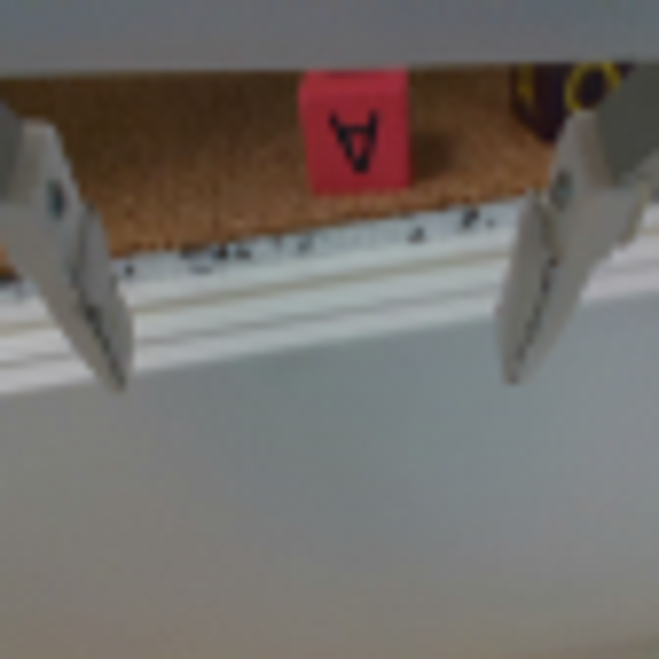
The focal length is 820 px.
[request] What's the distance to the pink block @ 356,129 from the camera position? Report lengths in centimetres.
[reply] The pink block @ 356,129 sits about 26.7 centimetres away.
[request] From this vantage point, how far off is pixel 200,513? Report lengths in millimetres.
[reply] Pixel 200,513 sits about 248 millimetres away.
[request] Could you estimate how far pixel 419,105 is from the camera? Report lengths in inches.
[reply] Roughly 13.2 inches.
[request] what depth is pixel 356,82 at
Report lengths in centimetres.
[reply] I'd estimate 26.6 centimetres.
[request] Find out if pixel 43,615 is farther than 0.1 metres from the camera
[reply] Yes
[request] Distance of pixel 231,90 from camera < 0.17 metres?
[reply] No
